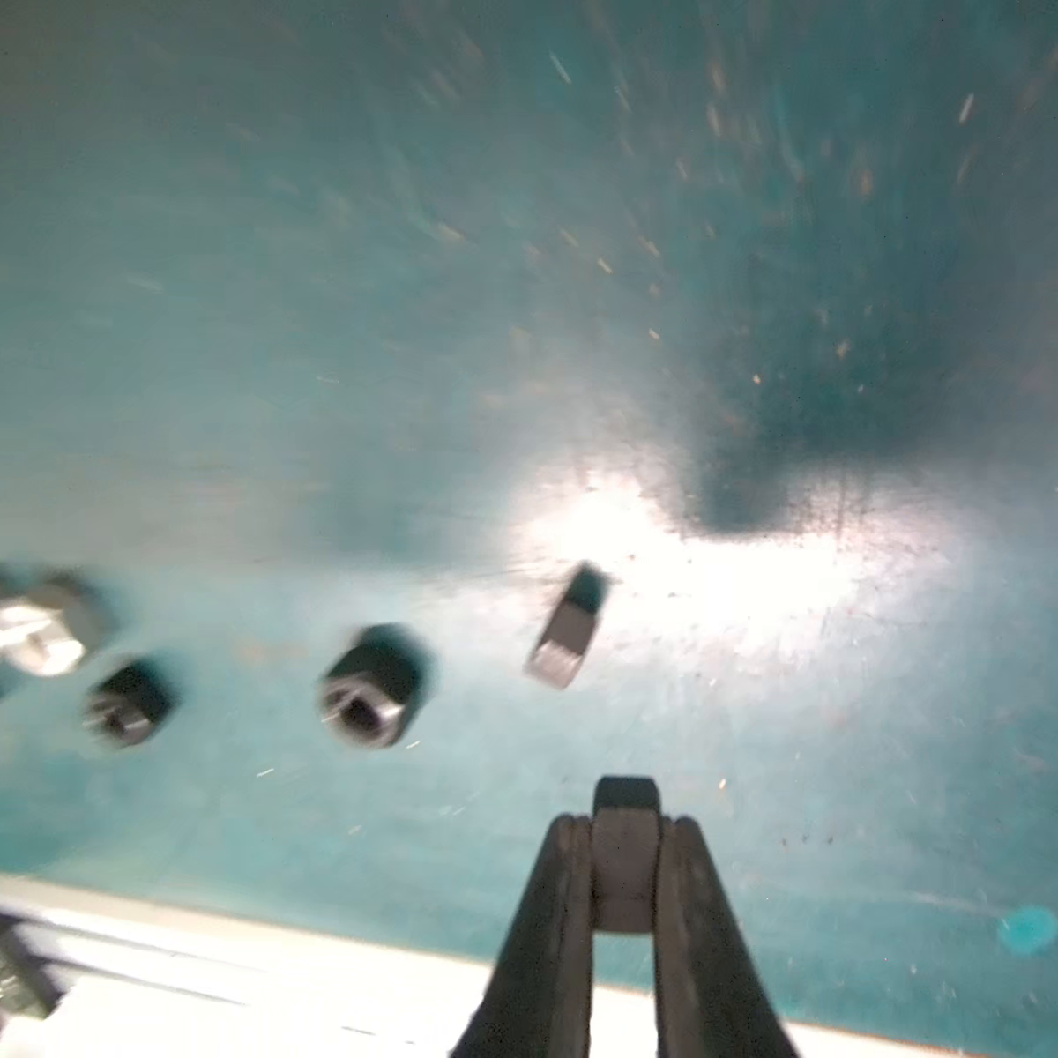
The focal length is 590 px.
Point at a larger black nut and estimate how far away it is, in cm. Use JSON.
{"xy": [372, 685], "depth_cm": 15.4}
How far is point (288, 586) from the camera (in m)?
0.166
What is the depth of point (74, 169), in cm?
13.3
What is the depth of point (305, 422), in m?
0.144
